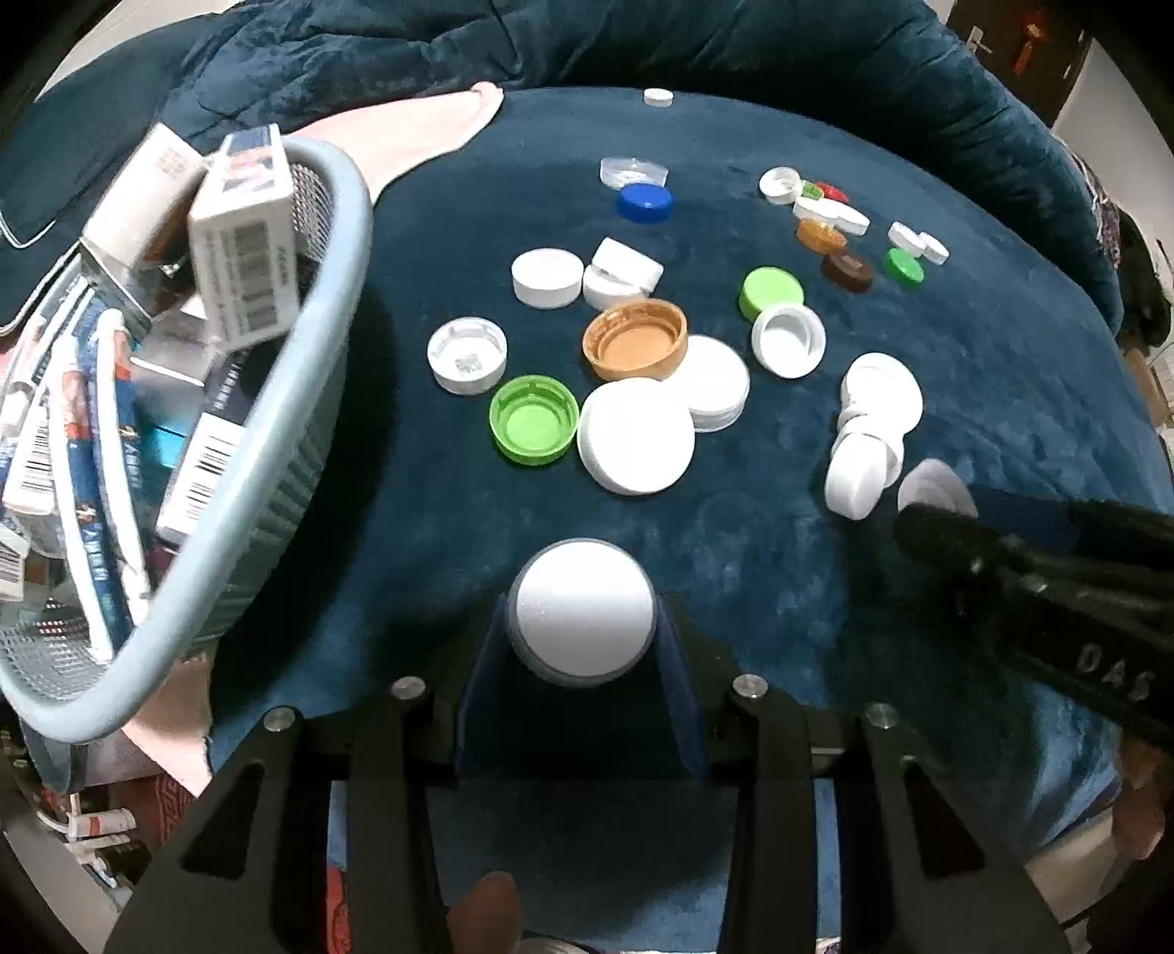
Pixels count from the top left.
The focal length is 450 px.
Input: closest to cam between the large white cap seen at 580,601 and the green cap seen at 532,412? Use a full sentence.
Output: The nearer to the camera, of the large white cap seen at 580,601 and the green cap seen at 532,412, is the large white cap.
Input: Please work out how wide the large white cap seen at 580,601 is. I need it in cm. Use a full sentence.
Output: From the image, the width of the large white cap seen at 580,601 is estimated at 3.6cm.
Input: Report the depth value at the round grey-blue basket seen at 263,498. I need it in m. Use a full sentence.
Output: The round grey-blue basket seen at 263,498 is at a depth of 0.072m.
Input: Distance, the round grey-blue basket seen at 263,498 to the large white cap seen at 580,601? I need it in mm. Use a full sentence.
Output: The segment joining the round grey-blue basket seen at 263,498 and the large white cap seen at 580,601 has a length of 76mm.
